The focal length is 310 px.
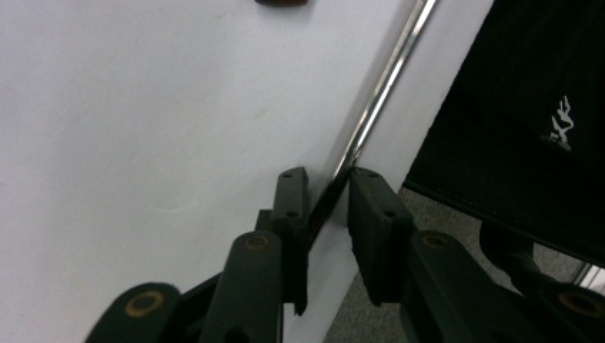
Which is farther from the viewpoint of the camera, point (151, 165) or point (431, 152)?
point (431, 152)

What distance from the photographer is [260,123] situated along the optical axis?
0.103m

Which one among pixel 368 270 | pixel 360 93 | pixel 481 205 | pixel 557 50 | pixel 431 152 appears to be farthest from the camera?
pixel 481 205

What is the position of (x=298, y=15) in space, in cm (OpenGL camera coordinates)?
(-0.1, 4.9, -9.5)

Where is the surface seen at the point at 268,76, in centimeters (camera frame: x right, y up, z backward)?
(-1.1, 3.1, -9.9)

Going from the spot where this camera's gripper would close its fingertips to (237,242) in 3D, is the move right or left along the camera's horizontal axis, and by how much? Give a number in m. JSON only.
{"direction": "left", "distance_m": 0.023}

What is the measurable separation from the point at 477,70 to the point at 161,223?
17.6 cm

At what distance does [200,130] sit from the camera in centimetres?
10.3

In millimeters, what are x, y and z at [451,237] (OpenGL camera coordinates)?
(33, -14, -67)

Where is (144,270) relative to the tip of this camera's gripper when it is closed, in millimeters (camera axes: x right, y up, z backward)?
(-68, -29, -1)

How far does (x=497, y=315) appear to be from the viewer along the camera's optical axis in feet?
0.158

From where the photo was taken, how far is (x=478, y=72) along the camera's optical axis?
0.562ft

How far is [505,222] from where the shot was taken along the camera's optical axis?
0.242 m

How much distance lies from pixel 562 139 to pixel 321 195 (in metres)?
0.179

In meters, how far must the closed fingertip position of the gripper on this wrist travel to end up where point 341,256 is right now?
0.024

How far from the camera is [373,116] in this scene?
10.2 centimetres

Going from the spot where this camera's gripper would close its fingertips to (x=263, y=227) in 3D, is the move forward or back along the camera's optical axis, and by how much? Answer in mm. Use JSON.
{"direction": "back", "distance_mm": 34}

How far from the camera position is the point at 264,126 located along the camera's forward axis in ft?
0.338

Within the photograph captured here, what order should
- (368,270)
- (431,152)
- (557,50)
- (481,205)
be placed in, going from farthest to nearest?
(481,205), (431,152), (557,50), (368,270)

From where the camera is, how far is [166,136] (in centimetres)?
10.4

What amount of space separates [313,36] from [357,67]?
17mm

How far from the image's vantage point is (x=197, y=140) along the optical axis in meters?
0.104

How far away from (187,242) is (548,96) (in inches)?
8.17

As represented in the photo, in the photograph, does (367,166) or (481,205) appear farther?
(481,205)

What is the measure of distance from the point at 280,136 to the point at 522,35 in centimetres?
14.7

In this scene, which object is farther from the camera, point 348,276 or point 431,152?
point 431,152
